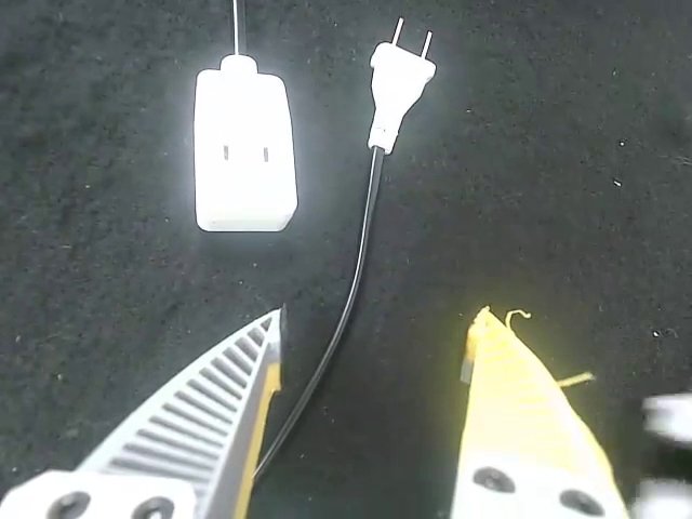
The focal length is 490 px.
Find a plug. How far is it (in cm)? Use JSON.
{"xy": [402, 72], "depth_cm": 19.1}
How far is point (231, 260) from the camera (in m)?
0.165
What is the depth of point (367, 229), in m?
0.180
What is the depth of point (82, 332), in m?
0.148
